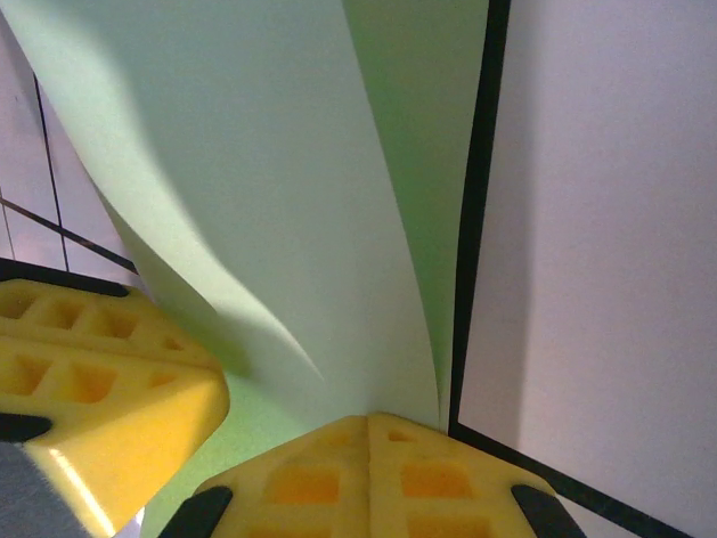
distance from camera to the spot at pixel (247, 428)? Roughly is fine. 128mm
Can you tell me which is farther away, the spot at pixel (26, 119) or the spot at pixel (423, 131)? The spot at pixel (26, 119)
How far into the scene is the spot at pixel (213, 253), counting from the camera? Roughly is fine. 121mm
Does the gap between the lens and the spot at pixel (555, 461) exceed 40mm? Yes
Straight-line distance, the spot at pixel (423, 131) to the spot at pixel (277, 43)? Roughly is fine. 38mm
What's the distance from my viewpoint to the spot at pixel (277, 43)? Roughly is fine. 88mm
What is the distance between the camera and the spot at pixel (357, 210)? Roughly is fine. 84mm
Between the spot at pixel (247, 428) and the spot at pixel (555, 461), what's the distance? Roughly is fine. 88mm
